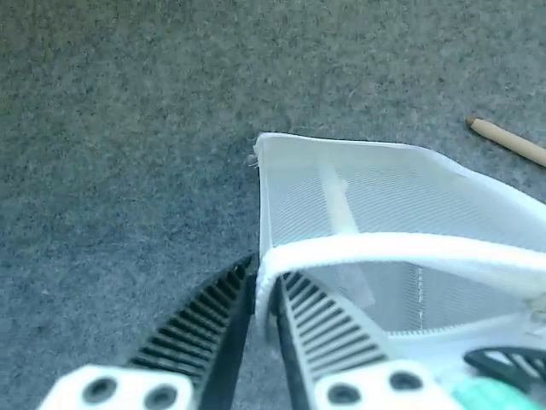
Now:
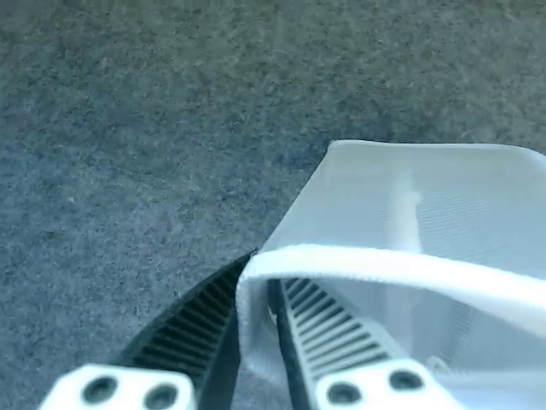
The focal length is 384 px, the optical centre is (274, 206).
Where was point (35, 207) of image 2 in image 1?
[19, 311]
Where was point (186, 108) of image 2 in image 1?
[110, 174]
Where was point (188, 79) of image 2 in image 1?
[104, 149]
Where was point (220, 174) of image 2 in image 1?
[160, 218]
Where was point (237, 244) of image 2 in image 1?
[195, 272]
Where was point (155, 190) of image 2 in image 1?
[111, 254]
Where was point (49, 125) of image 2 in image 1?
[6, 237]
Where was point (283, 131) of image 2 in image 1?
[198, 158]
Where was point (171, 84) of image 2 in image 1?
[91, 161]
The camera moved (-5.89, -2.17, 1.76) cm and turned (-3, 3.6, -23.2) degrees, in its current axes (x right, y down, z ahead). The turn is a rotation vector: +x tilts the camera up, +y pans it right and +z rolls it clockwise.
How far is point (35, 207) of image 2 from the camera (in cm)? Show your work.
In image 1: (19, 311)
Lens distortion: small
Without the rotation = (19, 311) rotated by (3, -3.6, 23.2) degrees = (-33, 177)
Shift in x = -33 - 35 = -68 px
Pixels from centre = -33 - 274 = -307 px
Depth = (focal length × move right - pixels from centre × move ahead) / shift = (384 × (-5.89) - (-307) × 1.76) / (-68) = (-2261.76 - (-540.32)) / (-68) = -1721.44 / (-68) = 25.3 cm
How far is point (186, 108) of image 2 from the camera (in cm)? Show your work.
In image 1: (110, 174)
Lens distortion: small
Without the rotation = (110, 174) rotated by (3, -3.6, 23.2) degrees = (111, 83)
Shift in x = 111 - 186 = -75 px
Pixels from centre = 111 - 274 = -163 px
Depth = (focal length × move right - pixels from centre × move ahead) / shift = (384 × (-5.89) - (-163) × 1.76) / (-75) = (-2261.76 - (-286.88)) / (-75) = -1974.88 / (-75) = 26.3 cm
